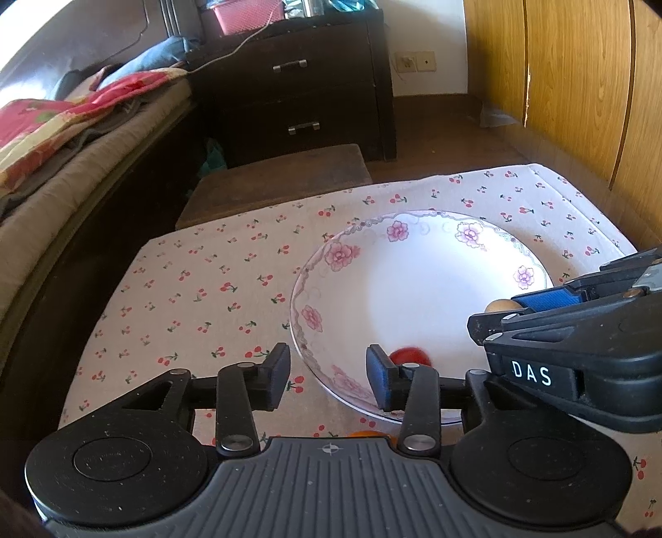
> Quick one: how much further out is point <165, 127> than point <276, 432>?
15.6 inches.
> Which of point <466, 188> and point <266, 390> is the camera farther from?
Point <466, 188>.
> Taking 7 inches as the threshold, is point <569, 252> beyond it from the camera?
Yes.
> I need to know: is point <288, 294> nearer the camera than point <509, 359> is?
No.
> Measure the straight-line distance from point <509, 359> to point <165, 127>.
29.5 inches.
